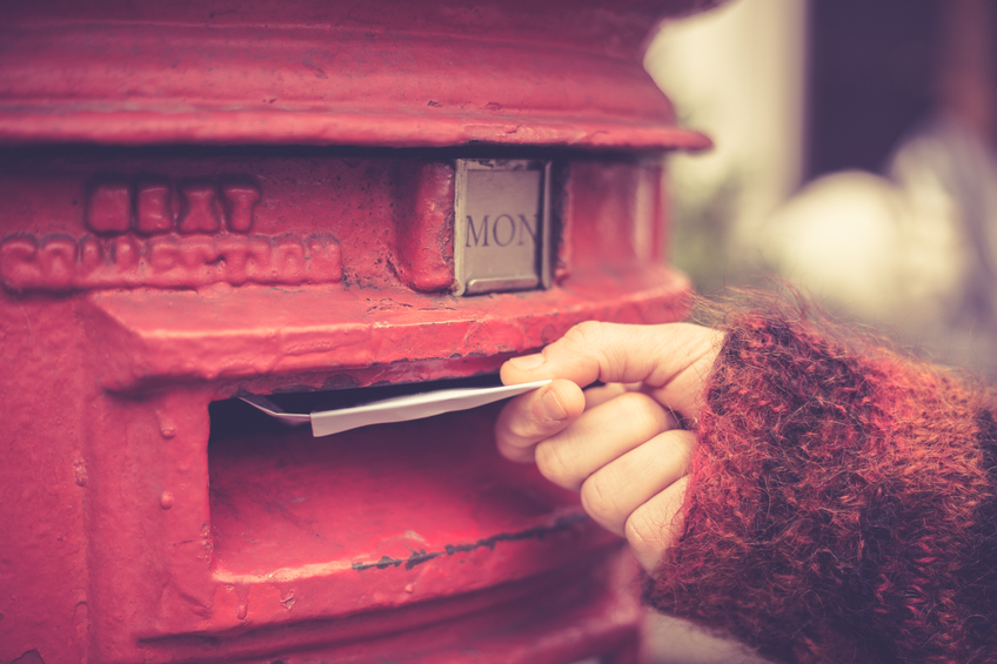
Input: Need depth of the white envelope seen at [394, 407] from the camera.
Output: 505 mm
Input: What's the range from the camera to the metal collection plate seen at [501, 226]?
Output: 550 mm
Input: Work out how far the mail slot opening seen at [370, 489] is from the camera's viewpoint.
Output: 559 mm
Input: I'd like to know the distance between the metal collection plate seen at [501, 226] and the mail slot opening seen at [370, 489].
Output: 149 mm
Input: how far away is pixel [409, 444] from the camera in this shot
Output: 589 mm
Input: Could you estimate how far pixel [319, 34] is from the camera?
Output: 505 mm
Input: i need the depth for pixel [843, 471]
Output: 517 mm
